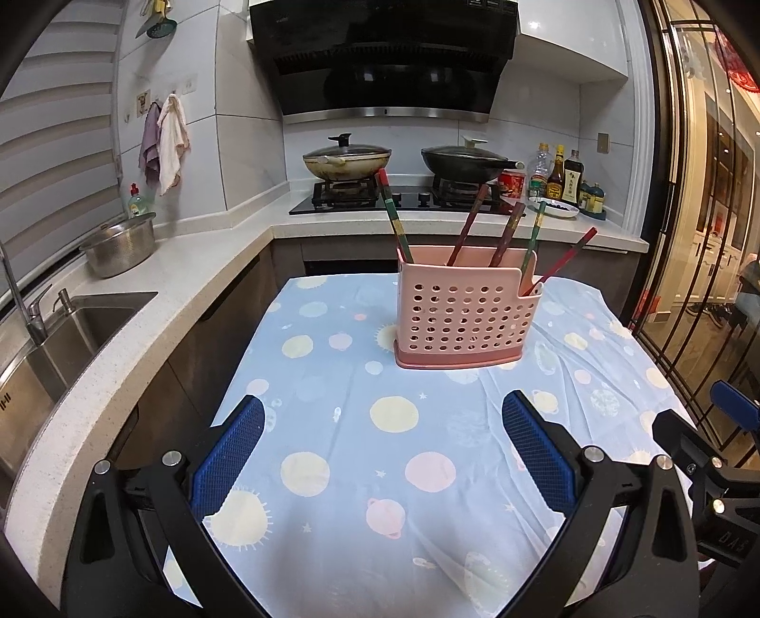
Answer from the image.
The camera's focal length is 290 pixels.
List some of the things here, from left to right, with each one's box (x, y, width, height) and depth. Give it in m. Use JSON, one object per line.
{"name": "hanging towel", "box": [158, 94, 32, 101], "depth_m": 0.577}
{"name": "black gas stove", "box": [290, 177, 222, 38], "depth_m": 0.958}
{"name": "stainless steel pot", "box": [303, 133, 88, 49], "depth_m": 0.837}
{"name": "chopstick", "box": [376, 169, 38, 95], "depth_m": 0.265}
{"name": "pink plastic utensil holder", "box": [394, 245, 147, 124], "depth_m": 0.329}
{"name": "black frying pan", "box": [421, 140, 103, 44], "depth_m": 0.838}
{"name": "chopstick", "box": [489, 202, 36, 65], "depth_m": 0.335}
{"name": "red can", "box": [498, 170, 27, 29], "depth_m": 1.060}
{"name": "white plate", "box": [528, 198, 52, 21], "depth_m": 0.822}
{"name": "sauce bottle", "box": [545, 145, 20, 55], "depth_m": 1.001}
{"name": "sauce bottle", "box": [561, 150, 23, 56], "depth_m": 0.884}
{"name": "sauce bottle", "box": [578, 180, 12, 30], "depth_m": 0.971}

